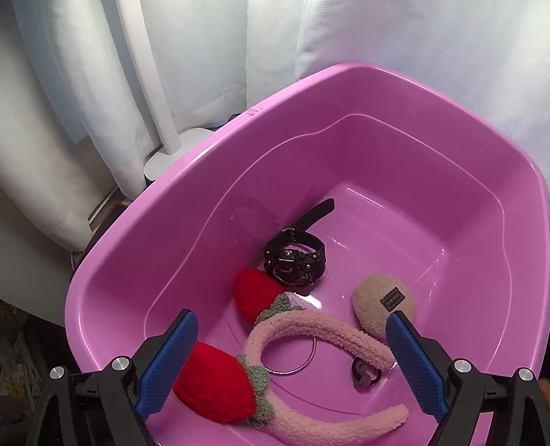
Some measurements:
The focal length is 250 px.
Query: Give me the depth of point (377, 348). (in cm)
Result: 22.1cm.
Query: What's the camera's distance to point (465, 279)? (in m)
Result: 0.215m.
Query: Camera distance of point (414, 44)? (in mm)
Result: 192mm.
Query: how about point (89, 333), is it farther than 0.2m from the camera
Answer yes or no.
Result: No.
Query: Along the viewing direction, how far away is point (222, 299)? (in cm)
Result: 25.6cm.
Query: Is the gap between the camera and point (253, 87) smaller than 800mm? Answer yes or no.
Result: Yes.
